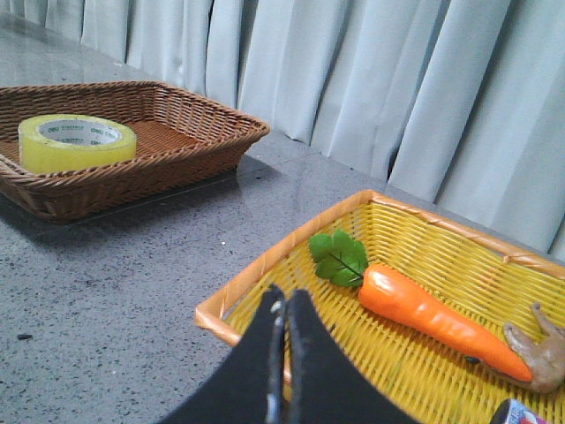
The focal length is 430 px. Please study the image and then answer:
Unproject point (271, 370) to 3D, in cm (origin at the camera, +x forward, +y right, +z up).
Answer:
(7.6, -0.3, -2.9)

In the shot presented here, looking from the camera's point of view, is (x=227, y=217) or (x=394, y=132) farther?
(x=394, y=132)

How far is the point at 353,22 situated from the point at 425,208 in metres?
0.315

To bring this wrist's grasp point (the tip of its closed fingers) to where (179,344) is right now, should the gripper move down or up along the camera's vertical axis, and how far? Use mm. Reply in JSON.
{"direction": "down", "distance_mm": 69}

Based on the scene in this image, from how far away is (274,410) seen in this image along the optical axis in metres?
0.066

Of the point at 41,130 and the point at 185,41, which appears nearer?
the point at 41,130

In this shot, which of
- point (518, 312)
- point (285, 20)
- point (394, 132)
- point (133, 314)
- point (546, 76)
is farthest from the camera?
point (285, 20)

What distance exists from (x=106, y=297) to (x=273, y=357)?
292mm

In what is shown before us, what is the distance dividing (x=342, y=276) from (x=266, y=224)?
13.8 centimetres

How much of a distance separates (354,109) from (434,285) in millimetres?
344

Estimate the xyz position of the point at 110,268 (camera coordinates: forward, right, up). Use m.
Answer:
(0.366, -0.147, -0.056)

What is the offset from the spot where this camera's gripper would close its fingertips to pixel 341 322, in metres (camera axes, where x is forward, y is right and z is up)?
(0.239, 0.045, -0.067)

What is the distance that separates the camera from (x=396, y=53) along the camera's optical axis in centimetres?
62.4

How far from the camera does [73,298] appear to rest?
327 millimetres

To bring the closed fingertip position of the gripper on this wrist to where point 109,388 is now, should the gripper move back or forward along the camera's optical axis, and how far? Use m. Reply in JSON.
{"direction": "forward", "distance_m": 0.150}

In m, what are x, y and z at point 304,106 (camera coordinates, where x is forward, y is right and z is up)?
(0.758, 0.032, 0.169)

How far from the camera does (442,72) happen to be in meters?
0.596

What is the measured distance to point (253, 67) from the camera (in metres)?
0.796

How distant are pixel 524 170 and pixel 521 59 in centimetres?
14.2

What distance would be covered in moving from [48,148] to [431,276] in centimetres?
38.5

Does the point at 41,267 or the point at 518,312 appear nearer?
the point at 41,267

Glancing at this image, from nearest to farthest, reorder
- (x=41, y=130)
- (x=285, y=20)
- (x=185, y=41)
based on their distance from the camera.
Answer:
(x=41, y=130) → (x=285, y=20) → (x=185, y=41)

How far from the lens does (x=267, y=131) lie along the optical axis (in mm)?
572

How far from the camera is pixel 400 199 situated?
64.2 centimetres

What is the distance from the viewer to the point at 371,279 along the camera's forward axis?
1.205 feet

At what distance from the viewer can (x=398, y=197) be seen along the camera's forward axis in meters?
0.647

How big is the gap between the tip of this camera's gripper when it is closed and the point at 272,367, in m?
0.040
